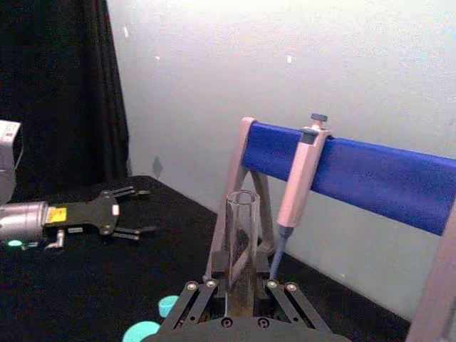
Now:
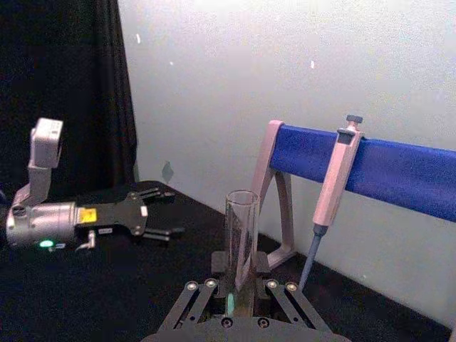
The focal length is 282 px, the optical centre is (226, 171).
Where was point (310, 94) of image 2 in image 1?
[287, 91]
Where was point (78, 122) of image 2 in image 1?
[65, 119]
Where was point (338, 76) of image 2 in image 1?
[313, 73]
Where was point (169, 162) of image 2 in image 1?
[158, 157]
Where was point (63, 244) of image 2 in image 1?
[36, 243]
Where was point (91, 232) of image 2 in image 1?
[60, 232]
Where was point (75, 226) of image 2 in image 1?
[44, 226]
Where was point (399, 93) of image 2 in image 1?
[371, 91]
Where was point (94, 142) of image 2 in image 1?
[84, 137]
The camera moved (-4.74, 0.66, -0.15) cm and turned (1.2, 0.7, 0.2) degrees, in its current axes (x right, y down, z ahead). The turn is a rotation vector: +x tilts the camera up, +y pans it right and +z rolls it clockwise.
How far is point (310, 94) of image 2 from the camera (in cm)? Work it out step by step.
Same point in image 1: (287, 91)
Lens distortion: small
Without the rotation = (287, 91) rotated by (-1.2, -0.7, -0.2) degrees = (283, 97)
Shift in x = 283 - 310 = -27 px
Pixels from centre = 283 - 226 = 57 px
Depth = (focal length × move right - pixels from centre × move ahead) / shift = (282 × (-4.74) - 57 × (-0.15)) / (-27) = (-1336.68 - (-8.55)) / (-27) = -1328.13 / (-27) = 49.2 cm
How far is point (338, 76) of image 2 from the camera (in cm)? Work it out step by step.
Same point in image 1: (313, 73)
Lens distortion: small
Without the rotation = (313, 73) rotated by (-1.2, -0.7, -0.2) degrees = (308, 80)
Shift in x = 308 - 338 = -30 px
Pixels from centre = 308 - 226 = 82 px
Depth = (focal length × move right - pixels from centre × move ahead) / shift = (282 × (-4.74) - 82 × (-0.15)) / (-30) = (-1336.68 - (-12.3)) / (-30) = -1324.38 / (-30) = 44.1 cm
